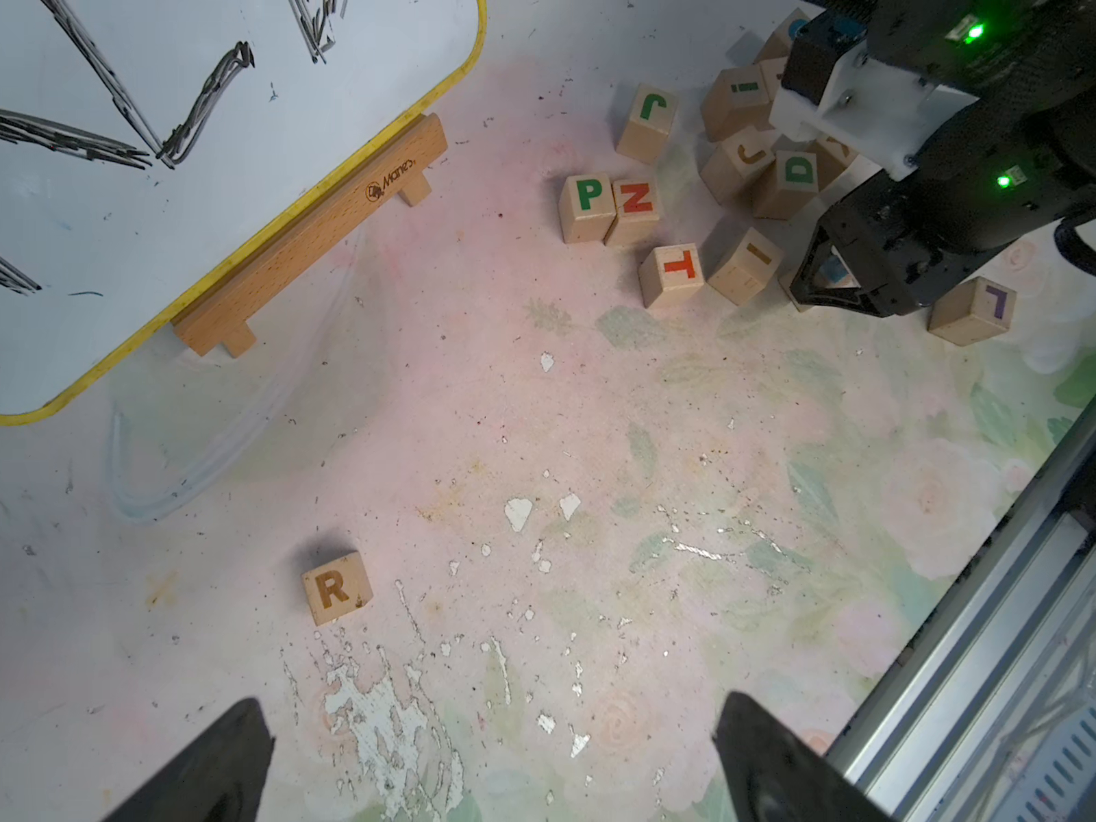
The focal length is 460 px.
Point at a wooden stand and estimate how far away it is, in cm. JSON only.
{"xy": [212, 320], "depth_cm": 25.3}
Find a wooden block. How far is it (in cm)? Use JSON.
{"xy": [339, 592], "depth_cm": 26.7}
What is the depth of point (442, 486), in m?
0.306
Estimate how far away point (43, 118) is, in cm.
18.6
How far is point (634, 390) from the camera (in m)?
0.321
